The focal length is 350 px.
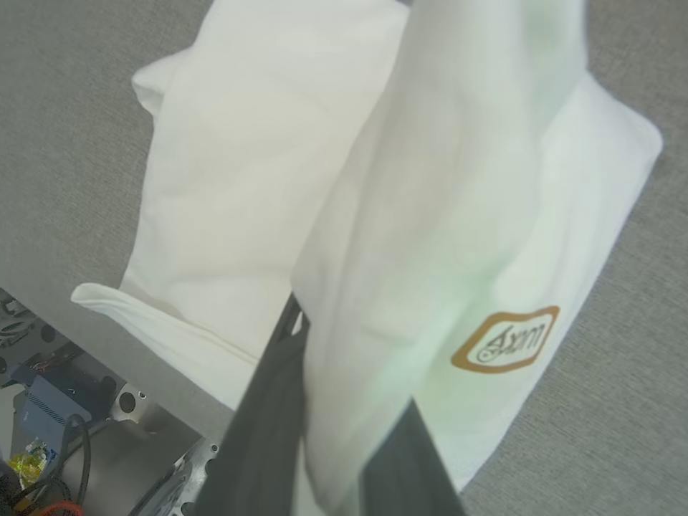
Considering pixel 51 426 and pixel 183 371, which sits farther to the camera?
pixel 51 426

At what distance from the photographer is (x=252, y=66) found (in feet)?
0.542

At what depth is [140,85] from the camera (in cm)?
17.8

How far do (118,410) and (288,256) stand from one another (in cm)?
48.1

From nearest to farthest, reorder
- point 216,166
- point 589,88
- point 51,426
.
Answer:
1. point 589,88
2. point 216,166
3. point 51,426

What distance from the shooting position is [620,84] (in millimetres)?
149

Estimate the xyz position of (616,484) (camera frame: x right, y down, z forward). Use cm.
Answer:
(12.2, 10.1, 16.1)

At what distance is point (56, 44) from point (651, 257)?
321 millimetres

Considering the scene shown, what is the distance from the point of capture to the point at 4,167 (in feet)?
0.691

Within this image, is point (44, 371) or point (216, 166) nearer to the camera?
point (216, 166)

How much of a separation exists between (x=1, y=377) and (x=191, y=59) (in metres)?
0.643

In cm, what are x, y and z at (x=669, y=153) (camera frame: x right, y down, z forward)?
(13.1, -4.2, 14.7)

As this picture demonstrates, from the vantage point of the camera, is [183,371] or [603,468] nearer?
[603,468]

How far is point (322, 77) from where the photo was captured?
161 mm

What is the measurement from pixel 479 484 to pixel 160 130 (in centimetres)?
24.0

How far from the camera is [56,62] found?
189 mm

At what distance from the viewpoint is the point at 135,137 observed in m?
0.186

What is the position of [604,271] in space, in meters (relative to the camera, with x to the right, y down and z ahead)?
(0.108, 0.006, 0.153)

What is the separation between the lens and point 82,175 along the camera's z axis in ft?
0.651

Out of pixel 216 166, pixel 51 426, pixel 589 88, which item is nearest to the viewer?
pixel 589 88

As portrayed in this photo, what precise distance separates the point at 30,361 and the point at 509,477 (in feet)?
2.124

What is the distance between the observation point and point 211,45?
0.168 m

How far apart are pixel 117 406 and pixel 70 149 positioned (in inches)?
17.03
